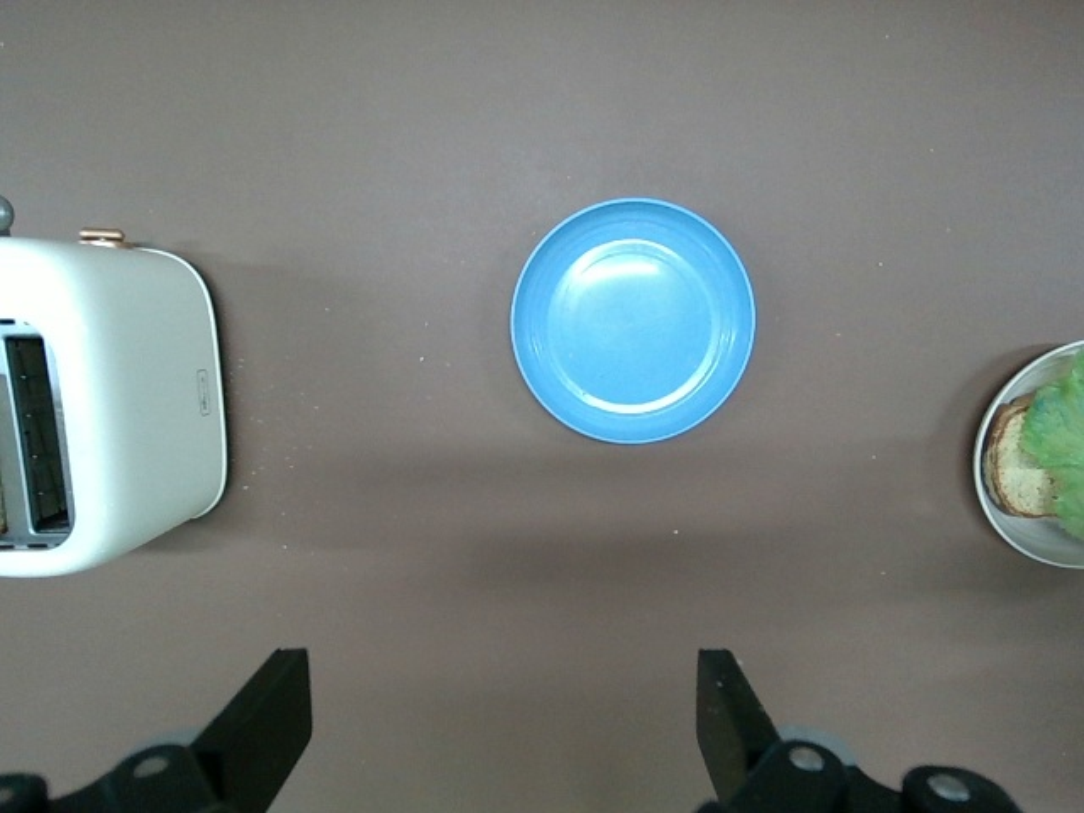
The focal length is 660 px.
- the blue plate span across: 200 mm
- range to the blue plate: 546 mm
